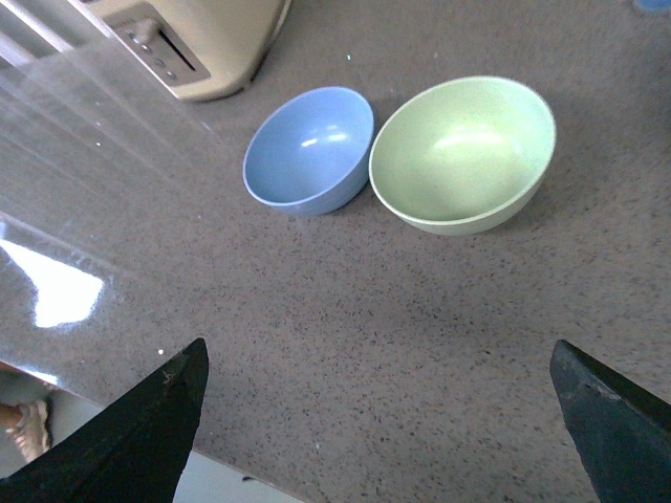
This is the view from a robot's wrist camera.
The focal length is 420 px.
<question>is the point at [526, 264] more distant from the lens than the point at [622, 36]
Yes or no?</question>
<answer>No.</answer>
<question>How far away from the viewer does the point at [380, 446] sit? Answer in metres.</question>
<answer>0.287 metres.</answer>
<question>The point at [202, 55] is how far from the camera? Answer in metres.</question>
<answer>0.518 metres.</answer>
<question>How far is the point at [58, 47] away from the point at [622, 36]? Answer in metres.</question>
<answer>1.219 metres.</answer>
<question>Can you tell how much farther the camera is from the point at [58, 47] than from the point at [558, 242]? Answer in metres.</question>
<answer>0.746 metres.</answer>
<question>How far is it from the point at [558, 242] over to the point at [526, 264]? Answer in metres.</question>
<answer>0.027 metres.</answer>
